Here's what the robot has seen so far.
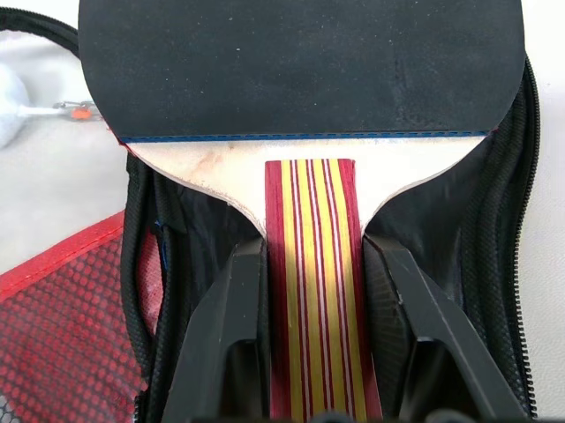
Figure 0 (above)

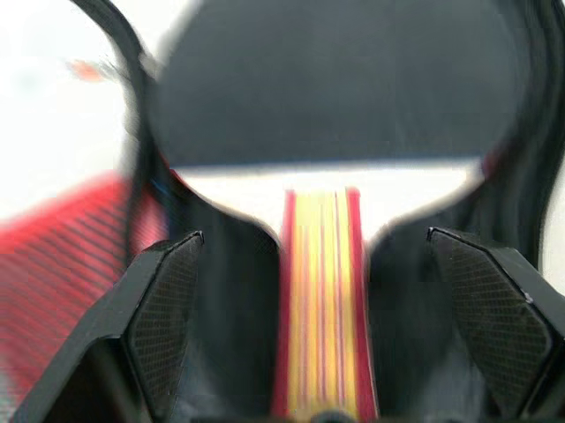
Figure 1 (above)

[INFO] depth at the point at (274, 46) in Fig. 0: 4.1 inches.
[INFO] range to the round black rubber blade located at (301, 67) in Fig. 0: 4.1 inches.
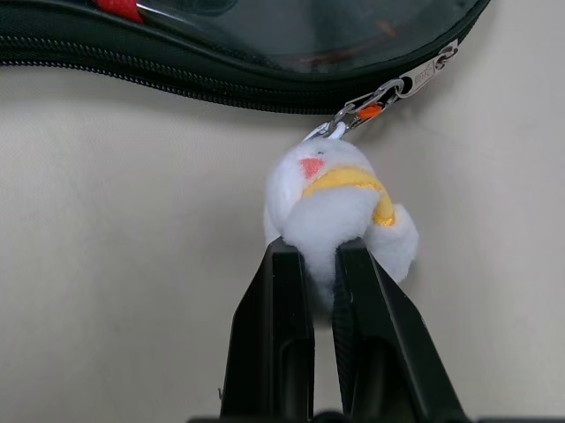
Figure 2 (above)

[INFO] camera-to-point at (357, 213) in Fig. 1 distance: 4.6 inches.
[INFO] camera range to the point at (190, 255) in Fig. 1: 3.8 inches.
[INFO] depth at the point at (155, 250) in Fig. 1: 3.2 inches.
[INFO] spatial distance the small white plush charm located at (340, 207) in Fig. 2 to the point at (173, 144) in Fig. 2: 2.4 inches.
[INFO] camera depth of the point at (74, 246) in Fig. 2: 4.1 inches.
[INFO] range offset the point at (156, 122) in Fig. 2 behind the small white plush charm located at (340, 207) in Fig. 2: 1.2 inches.
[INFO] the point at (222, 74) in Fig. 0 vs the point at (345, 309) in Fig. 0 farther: The point at (222, 74) in Fig. 0.
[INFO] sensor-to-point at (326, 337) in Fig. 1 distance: 4.0 inches.
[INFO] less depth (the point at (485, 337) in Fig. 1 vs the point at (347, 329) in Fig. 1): The point at (485, 337) in Fig. 1.
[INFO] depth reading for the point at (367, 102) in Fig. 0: 4.1 inches.
